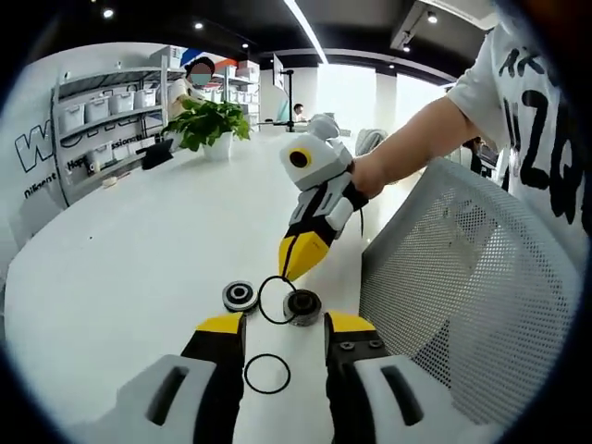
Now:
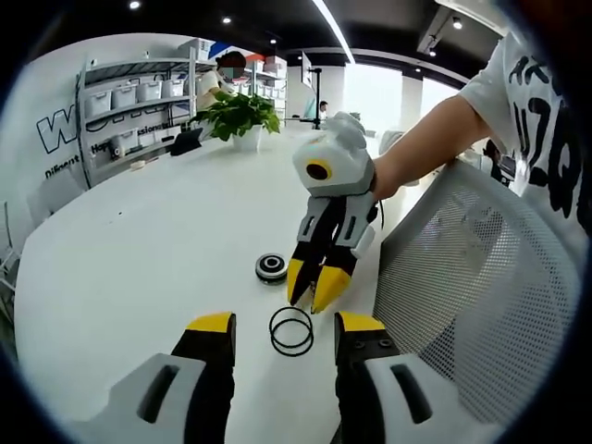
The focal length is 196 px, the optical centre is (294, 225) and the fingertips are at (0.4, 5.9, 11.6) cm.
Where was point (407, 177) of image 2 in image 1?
[392, 176]
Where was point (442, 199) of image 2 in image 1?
[429, 200]
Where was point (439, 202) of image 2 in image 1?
[426, 203]
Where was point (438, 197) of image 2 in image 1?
[424, 198]
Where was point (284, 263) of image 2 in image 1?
[253, 292]
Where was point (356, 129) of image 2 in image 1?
[331, 124]
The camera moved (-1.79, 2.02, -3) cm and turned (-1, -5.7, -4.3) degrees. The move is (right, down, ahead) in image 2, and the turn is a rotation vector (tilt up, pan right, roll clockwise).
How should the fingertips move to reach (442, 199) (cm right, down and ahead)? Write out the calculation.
Match in image 1: (429, 200)
Lens distortion: too large to triangulate
Depth by eye ≈ 22.6 cm
Right of the camera ≈ 21.8 cm
Down from the camera ≈ -3.8 cm
Offset = (right, down, depth) - fingertips = (21.8, -3.8, 22.6) - (0.4, 5.9, 11.6) = (21.4, -9.7, 11.0) cm
Between the fingers? no
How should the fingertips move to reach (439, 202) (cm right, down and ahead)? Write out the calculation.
Match in image 1: (426, 203)
Lens distortion: too large to triangulate
Depth by eye ≈ 23.0 cm
Right of the camera ≈ 21.5 cm
Down from the camera ≈ -3.4 cm
Offset = (right, down, depth) - fingertips = (21.5, -3.4, 23.0) - (0.4, 5.9, 11.6) = (21.1, -9.3, 11.4) cm
Between the fingers? no
